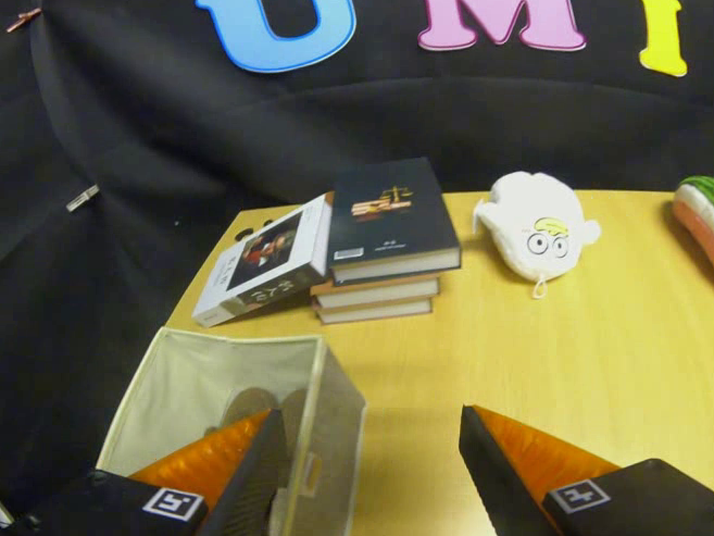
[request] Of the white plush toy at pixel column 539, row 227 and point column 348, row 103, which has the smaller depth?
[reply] The white plush toy at pixel column 539, row 227 is closer.
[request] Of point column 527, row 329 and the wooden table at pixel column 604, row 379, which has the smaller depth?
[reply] The wooden table at pixel column 604, row 379 is closer.
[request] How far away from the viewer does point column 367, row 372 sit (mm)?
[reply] Around 453 mm.
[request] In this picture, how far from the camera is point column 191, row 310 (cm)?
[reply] It's 63.8 cm away.
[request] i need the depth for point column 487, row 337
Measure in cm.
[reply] Around 44.5 cm.
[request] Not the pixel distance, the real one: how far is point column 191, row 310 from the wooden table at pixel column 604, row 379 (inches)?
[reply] I get 27.3 in.
